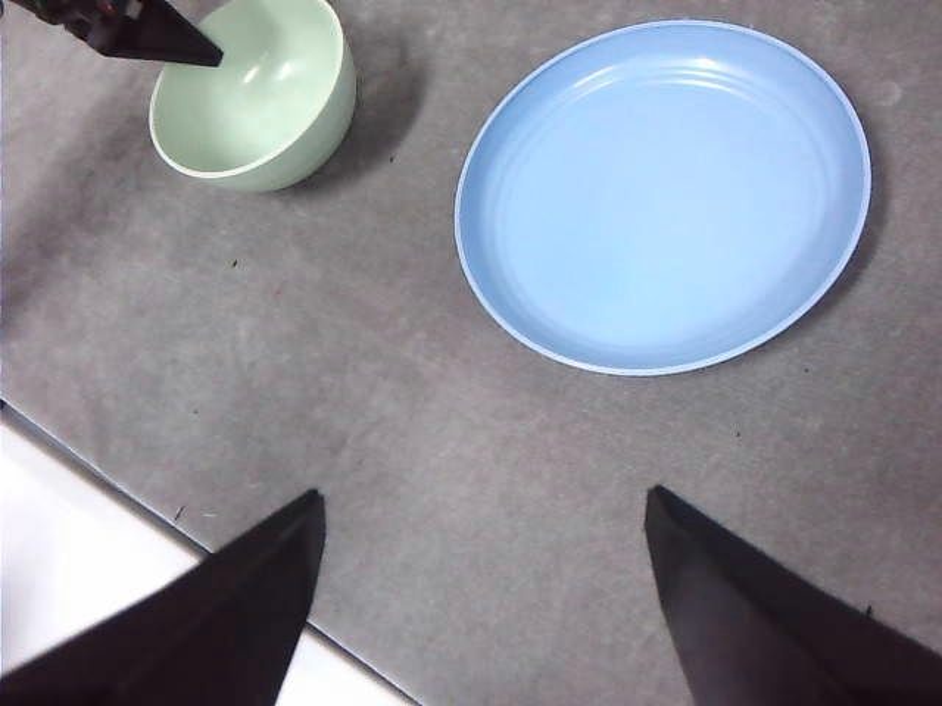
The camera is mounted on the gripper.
The separation between the fingertips and the green bowl near [250, 124] measures 0.42 m.
Lining up the fingers on the blue plate near [663, 202] means moving them 0.10 m to the right and 0.02 m up.
In camera coordinates, the blue plate near [663, 202] has a depth of 0.35 m.
